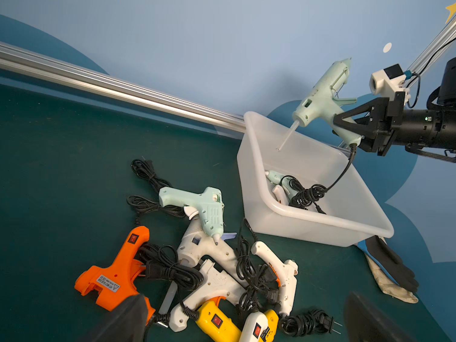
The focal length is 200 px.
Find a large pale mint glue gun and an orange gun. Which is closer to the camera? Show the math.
Large pale mint glue gun: at (204, 203), depth ≈ 34.3 cm
Orange gun: at (111, 280), depth ≈ 25.2 cm
Compare the depths: 25.2 < 34.3
Closer: orange gun
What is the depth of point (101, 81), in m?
0.395
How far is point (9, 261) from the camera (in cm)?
23.6
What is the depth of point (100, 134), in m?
0.398
